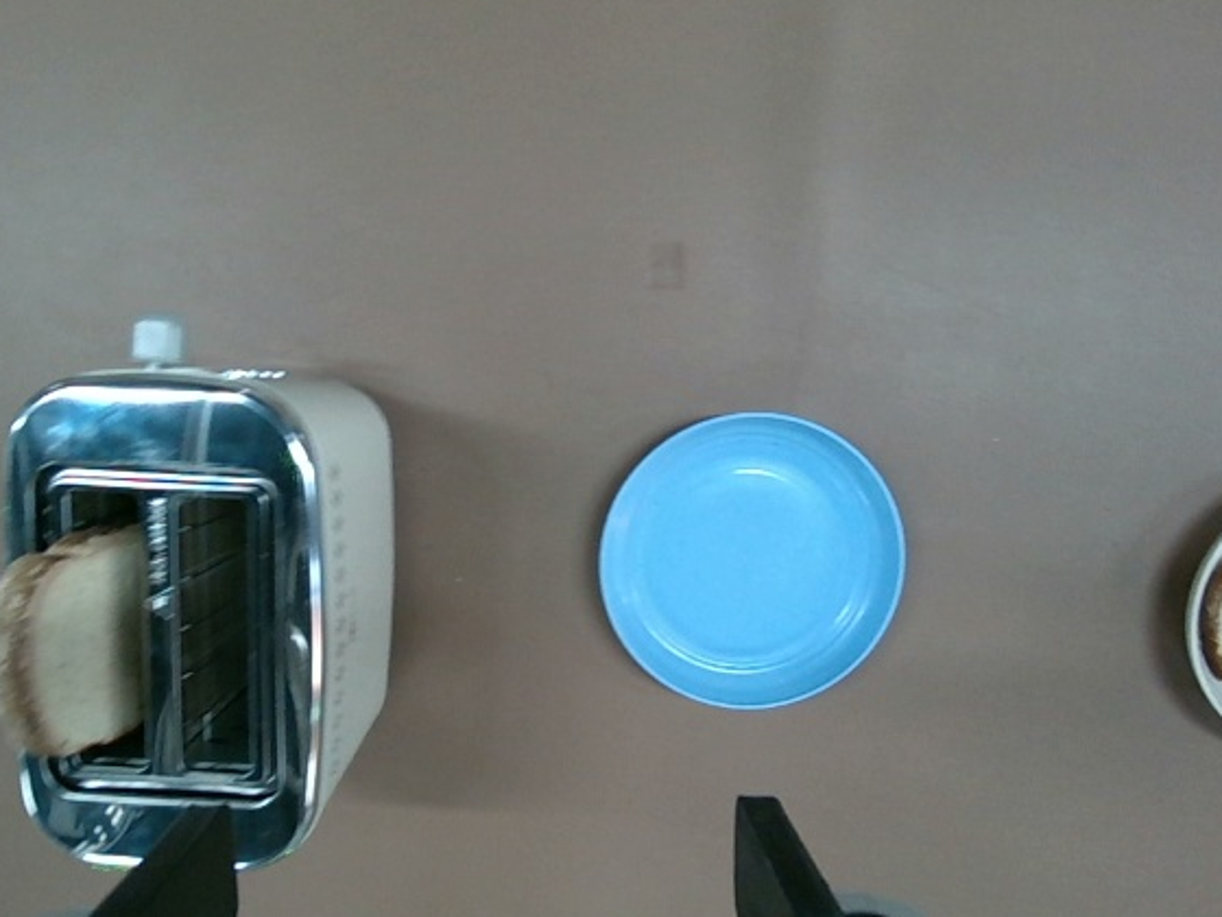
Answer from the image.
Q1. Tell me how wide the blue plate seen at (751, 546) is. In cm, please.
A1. about 19.9 cm

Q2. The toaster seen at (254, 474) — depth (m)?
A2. about 0.390 m

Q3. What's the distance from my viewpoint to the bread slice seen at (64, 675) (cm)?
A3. about 37.8 cm

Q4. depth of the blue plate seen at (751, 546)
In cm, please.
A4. about 57.0 cm

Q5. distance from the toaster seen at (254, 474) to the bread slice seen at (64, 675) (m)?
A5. about 0.123 m

